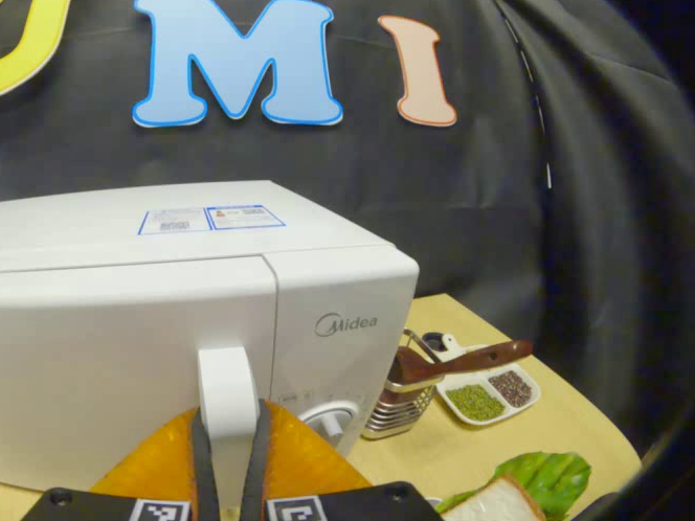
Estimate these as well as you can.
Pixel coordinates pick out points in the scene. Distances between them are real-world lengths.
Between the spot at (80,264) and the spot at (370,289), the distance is 13.5 cm.
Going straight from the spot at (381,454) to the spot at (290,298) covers 30.9 cm.
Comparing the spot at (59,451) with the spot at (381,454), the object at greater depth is the spot at (381,454).
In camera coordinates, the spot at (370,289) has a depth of 15.8 cm.
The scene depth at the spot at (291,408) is 17.1 cm.
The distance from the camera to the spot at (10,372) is 8.5 cm.
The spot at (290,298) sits 13.8 cm from the camera.
